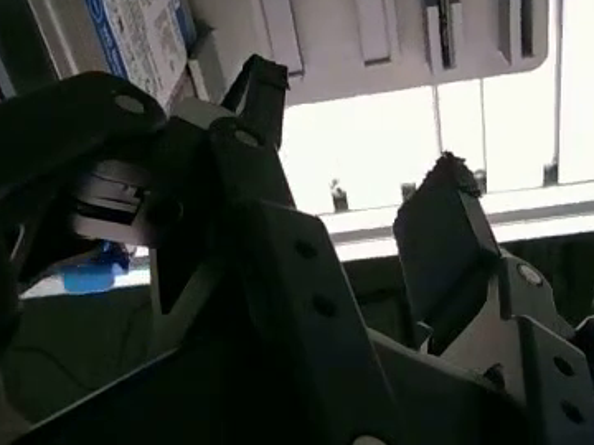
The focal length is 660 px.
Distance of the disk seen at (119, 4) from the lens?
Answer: approx. 0.217 meters
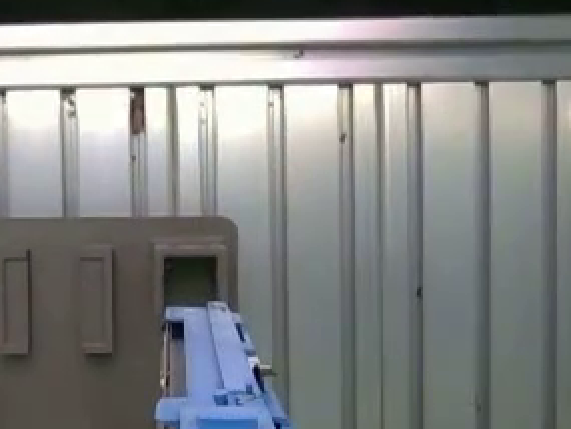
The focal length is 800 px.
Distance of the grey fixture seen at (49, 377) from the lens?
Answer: approx. 0.441 meters
